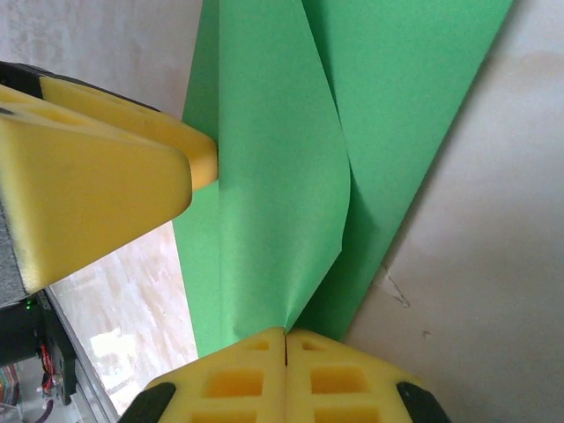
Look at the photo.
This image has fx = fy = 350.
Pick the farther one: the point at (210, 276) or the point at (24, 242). Farther: the point at (210, 276)
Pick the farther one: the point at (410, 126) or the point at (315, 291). Farther: the point at (315, 291)
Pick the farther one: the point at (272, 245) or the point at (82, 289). Farther: the point at (82, 289)
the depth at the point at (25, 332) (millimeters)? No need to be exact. Somewhere near 360 mm.
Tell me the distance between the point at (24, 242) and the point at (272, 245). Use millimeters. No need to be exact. About 55 mm.
